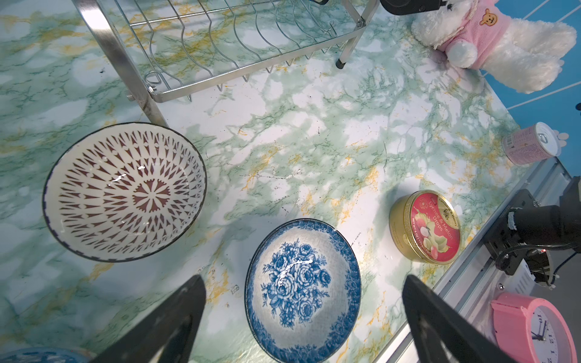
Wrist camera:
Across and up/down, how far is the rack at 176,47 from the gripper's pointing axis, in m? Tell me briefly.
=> You'd move 0.178 meters to the left and 0.105 meters up.
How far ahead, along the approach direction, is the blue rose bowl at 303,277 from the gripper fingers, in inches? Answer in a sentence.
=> Looking down the gripper's axis, the fingertips are behind the blue rose bowl at 303,277 by 4.0 inches.
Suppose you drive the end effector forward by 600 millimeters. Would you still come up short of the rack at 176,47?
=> No.
